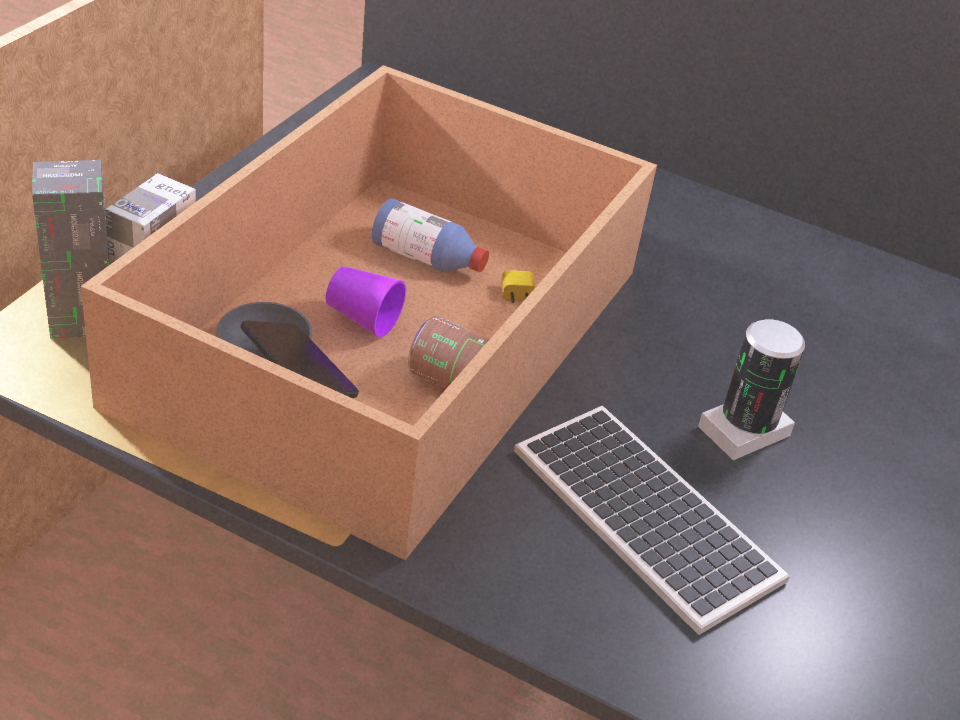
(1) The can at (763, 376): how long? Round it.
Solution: 13 cm
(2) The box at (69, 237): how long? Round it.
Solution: 21 cm
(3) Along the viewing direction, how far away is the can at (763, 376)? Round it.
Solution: 148 cm
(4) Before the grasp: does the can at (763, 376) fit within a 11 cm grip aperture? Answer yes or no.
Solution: yes
